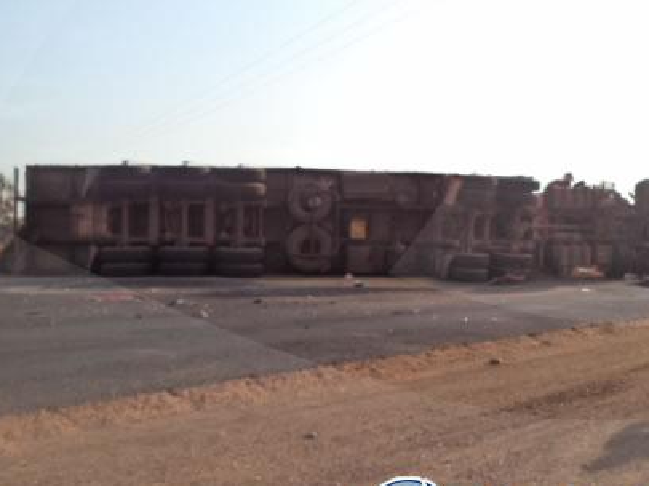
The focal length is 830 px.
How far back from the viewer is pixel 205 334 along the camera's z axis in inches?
485

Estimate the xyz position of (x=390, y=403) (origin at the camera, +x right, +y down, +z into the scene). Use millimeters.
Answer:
(698, 1693, 8785)

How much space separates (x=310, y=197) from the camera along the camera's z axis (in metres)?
25.2

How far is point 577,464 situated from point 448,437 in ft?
3.80

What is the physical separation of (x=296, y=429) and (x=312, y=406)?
995mm

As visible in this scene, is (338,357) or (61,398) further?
(338,357)

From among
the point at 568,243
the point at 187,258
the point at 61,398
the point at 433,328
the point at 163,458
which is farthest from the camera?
the point at 568,243

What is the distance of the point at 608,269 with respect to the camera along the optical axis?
30735mm

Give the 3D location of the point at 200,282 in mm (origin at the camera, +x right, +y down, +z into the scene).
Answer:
(-3177, 1003, 21224)

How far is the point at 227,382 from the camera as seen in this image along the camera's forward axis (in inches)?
366

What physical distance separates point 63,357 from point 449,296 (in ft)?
38.5

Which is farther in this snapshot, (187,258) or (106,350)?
(187,258)

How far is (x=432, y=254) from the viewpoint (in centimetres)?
2588

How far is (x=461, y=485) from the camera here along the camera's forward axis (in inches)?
240

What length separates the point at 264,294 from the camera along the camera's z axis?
60.9ft

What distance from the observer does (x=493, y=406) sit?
874 cm

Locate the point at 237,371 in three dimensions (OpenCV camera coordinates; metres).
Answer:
(-1.03, 1.52, 9.83)

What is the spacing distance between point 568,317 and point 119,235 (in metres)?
12.5

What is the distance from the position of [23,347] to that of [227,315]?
449 centimetres

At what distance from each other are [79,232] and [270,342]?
12.8 meters

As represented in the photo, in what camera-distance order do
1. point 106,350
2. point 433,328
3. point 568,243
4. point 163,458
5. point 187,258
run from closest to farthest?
point 163,458 < point 106,350 < point 433,328 < point 187,258 < point 568,243

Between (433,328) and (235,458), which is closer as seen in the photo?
(235,458)

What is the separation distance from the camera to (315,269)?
83.4 ft
